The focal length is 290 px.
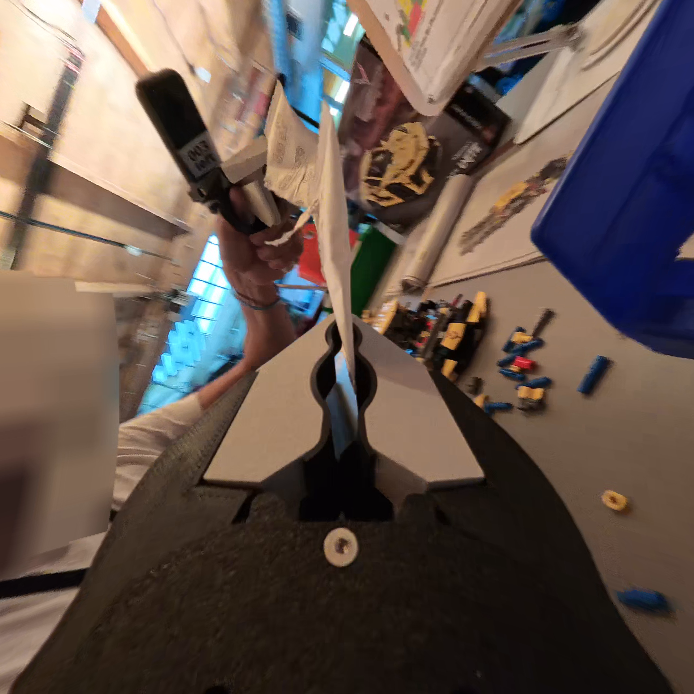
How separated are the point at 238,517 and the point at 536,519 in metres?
0.06

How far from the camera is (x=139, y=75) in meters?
3.01

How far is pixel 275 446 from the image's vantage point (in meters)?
0.07

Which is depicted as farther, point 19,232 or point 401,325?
point 19,232

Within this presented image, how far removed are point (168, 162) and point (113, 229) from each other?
3.884 ft

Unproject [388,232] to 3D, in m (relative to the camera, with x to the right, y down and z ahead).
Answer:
(0.152, -0.421, 1.075)

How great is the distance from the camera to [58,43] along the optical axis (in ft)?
7.39

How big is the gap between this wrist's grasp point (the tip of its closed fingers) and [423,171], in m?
0.57

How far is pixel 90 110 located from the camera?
281.9 cm

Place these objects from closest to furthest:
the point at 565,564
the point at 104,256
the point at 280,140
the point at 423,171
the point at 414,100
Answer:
1. the point at 565,564
2. the point at 280,140
3. the point at 414,100
4. the point at 423,171
5. the point at 104,256

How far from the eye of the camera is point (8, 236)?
2.50 metres

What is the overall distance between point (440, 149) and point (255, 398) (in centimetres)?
60.0

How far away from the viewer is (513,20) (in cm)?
170.9

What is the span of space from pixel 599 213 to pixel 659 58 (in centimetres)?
5.4

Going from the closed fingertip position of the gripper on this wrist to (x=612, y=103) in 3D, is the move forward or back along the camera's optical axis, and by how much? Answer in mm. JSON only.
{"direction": "back", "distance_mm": 46}

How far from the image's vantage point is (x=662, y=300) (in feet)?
0.36

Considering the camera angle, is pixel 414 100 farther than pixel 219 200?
Yes

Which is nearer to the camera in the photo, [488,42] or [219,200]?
[219,200]

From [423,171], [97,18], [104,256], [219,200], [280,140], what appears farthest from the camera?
[104,256]

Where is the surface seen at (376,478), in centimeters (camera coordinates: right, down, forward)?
(0.7, 3.2, 7.2)

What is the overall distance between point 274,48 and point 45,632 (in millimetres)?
5839

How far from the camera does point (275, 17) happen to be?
3528mm

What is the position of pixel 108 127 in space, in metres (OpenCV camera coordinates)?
(-2.502, -2.308, 3.061)

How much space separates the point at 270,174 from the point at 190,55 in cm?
527.1

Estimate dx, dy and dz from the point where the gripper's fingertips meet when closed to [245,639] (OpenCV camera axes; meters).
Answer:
(-0.013, 0.055, -0.112)

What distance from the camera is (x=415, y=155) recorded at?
560 millimetres

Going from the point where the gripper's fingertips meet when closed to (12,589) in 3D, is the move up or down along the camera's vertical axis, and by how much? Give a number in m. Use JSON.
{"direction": "down", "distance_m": 0.230}
